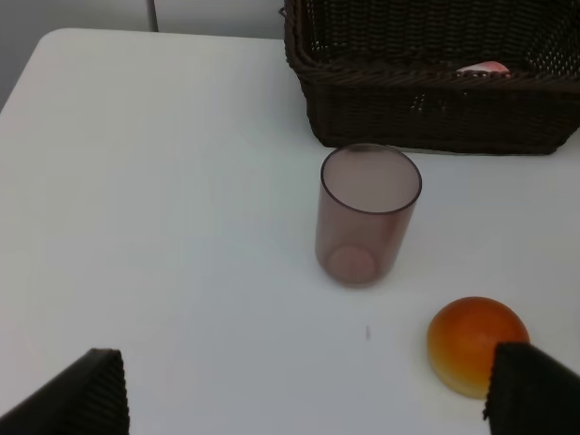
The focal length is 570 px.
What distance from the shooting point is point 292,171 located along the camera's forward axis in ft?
1.774

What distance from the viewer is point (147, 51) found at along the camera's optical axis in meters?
0.655

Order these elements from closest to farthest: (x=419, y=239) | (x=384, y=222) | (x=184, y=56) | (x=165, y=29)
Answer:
(x=384, y=222), (x=419, y=239), (x=184, y=56), (x=165, y=29)

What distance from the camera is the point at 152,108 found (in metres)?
0.590

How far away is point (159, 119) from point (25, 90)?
0.485ft

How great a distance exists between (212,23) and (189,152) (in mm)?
232

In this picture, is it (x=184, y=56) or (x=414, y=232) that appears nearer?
(x=414, y=232)

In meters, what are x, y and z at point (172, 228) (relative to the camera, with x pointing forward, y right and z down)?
(0.488, -0.100, 0.010)

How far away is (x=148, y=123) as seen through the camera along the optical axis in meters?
0.575

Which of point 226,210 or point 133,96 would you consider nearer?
point 226,210

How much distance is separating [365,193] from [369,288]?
0.257ft

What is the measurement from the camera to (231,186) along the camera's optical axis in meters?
0.524

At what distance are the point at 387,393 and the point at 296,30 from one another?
322mm

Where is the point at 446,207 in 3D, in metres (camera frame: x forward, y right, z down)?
(0.521, 0.142, -0.009)

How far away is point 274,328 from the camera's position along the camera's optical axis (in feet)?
1.414

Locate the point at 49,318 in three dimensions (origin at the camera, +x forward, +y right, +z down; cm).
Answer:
(42.6, -17.9, 7.5)

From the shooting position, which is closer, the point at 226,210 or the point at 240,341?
the point at 240,341

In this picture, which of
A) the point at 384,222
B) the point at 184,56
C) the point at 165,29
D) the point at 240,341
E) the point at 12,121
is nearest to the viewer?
the point at 384,222

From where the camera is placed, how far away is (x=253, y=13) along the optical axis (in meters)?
0.694

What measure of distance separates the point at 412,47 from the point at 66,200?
40.0cm

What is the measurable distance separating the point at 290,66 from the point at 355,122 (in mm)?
83

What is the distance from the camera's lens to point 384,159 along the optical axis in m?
0.421

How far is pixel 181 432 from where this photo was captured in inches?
14.85
